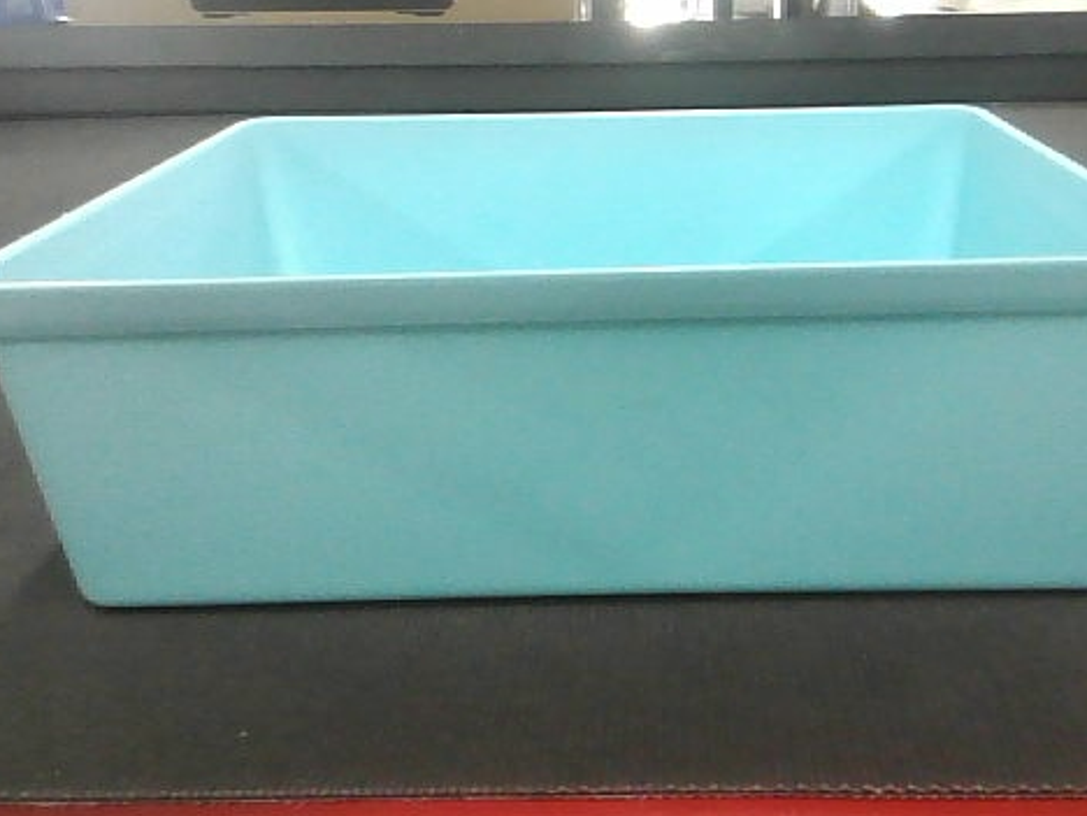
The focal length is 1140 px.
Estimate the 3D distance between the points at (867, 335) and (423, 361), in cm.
11.4
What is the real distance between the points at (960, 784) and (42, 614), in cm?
26.0
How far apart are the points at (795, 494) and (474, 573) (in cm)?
9.3
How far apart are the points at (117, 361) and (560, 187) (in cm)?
25.1
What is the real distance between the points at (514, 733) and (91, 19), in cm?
104.4
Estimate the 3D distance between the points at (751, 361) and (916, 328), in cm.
4.2
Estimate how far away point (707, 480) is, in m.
0.312
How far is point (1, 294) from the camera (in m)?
0.285
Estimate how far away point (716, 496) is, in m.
0.313
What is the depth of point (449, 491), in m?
0.314
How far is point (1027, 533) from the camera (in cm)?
31.6
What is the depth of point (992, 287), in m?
0.282
